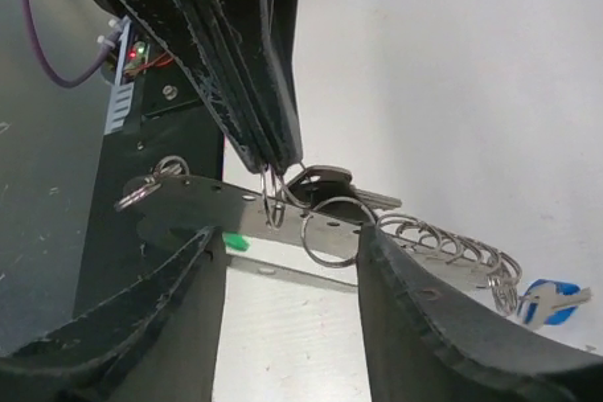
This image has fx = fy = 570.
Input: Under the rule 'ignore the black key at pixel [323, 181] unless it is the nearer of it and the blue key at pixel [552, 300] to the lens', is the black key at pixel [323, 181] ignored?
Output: no
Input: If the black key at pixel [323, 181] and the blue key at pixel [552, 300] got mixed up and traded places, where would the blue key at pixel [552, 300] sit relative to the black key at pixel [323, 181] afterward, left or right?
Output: left
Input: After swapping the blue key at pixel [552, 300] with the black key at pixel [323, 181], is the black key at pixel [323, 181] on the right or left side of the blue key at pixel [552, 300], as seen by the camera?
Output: right
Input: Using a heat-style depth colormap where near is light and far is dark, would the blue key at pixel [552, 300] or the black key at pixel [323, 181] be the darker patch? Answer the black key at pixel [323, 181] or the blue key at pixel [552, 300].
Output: the blue key
